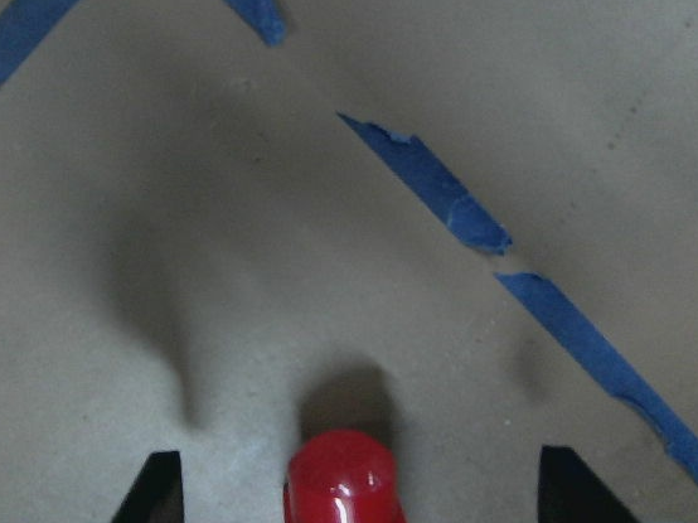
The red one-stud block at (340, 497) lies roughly 2.3 centimetres from the fingertips.
